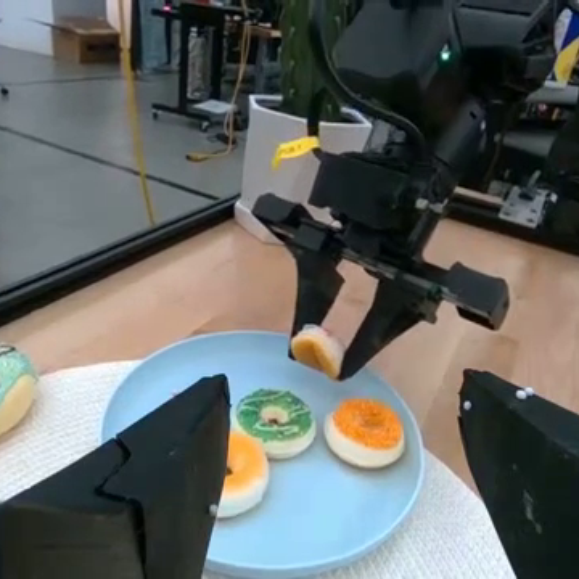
Query: How far left/right must the TCP travel to sit in line with the green-iced donut?
A: 2 cm to the right
B: 2 cm to the left
Result: B
Query: How far forward until the jaws are level with the green-iced donut?
A: 18 cm
B: 29 cm
C: 11 cm
D: 48 cm
Result: A
Query: How far are you from the light blue plate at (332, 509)? Measure from the fingertips.
A: 20 cm
B: 11 cm
Result: A
